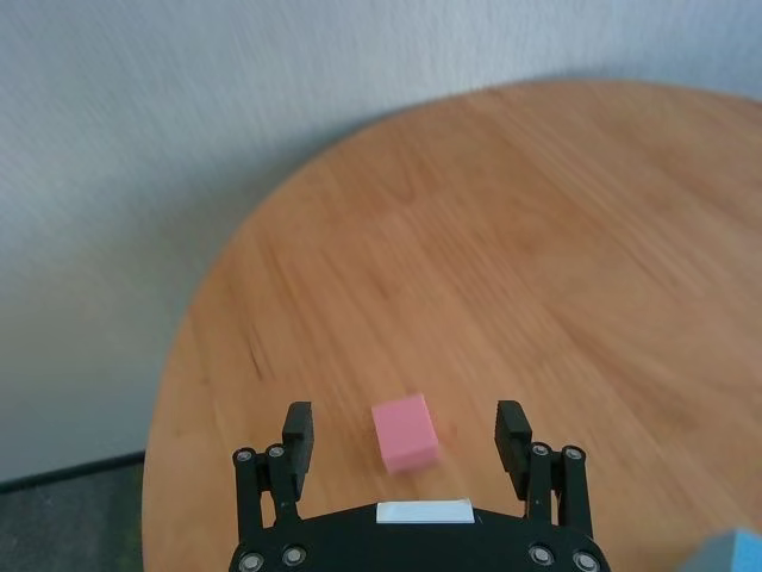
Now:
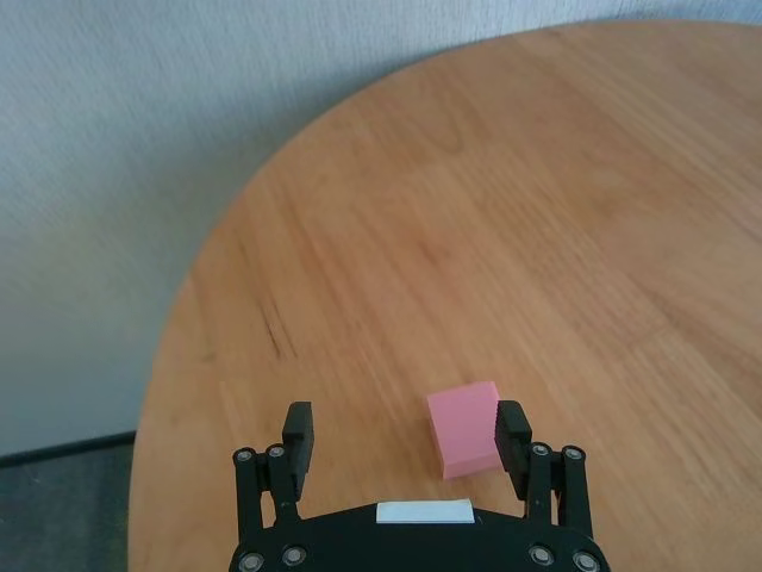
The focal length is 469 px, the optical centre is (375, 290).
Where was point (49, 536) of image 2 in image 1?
[60, 556]
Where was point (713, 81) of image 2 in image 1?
[624, 135]
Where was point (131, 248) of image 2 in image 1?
[136, 284]
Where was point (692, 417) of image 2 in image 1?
[585, 418]
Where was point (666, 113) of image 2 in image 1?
[584, 164]
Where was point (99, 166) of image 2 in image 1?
[108, 215]
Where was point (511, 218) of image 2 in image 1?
[451, 258]
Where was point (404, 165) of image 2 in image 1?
[365, 213]
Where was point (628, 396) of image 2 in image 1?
[536, 402]
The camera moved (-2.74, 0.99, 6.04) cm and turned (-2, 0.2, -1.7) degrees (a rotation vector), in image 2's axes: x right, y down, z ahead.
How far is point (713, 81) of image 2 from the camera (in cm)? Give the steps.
Same point in image 1: (624, 135)
Lens distortion: small
Corrected for the turn = (624, 135) rotated by (2, -0.2, 1.7) degrees = (630, 124)
Parallax in x = 630 − 713 = -83 px
Pixels from centre = 630 − 375 = 255 px
Depth = (focal length × move right − pixels from centre × move ahead) ÷ parallax = (469 × (-2.74) − 255 × 6.04) ÷ (-83) = (-1285.06 − 1540.2) ÷ (-83) = -2825.26 ÷ (-83) = 34.0 cm
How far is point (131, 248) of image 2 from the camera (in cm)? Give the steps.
Same point in image 1: (136, 284)
Lens distortion: small
Corrected for the turn = (136, 284) rotated by (2, -0.2, 1.7) degrees = (134, 260)
Parallax in y = 260 − 248 = 12 px
Pixels from centre = 260 − 290 = -30 px
Depth = (focal length × move down − pixels from centre × move ahead) ÷ parallax = (469 × 0.99 − (-30) × 6.04) ÷ 12 = (464.31 − (-181.2)) ÷ 12 = 645.51 ÷ 12 = 53.8 cm
